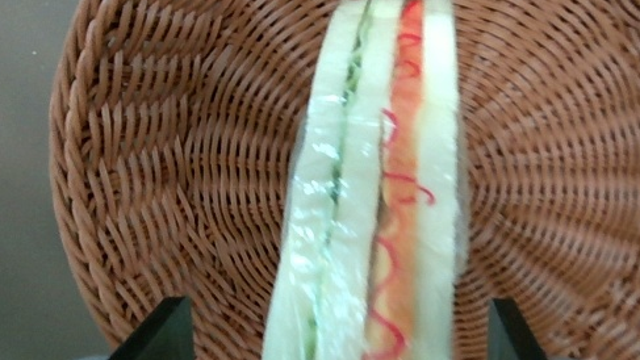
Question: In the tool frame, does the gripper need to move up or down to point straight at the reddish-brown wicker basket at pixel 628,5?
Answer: Up.

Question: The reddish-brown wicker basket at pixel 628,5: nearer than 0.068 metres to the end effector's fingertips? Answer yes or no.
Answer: No.

